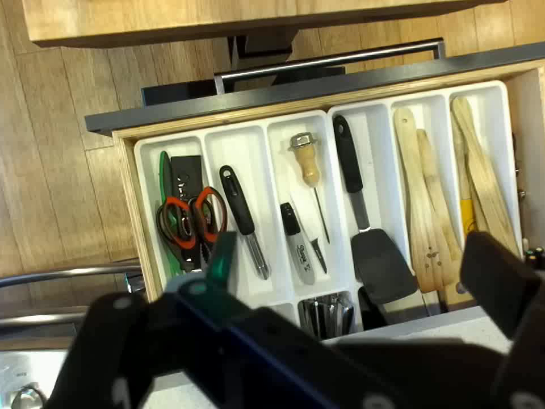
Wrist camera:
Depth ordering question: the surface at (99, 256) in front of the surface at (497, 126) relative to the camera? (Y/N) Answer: N
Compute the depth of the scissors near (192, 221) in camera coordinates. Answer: Roughly 60.5 centimeters from the viewpoint.
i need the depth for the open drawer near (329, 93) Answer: Roughly 59.2 centimeters.
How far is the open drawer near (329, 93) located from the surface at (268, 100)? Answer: Just about 8.8 centimeters.
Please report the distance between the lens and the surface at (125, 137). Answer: It's about 58.1 centimeters away.
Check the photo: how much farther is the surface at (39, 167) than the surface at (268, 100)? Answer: 74.1 centimeters more distance.
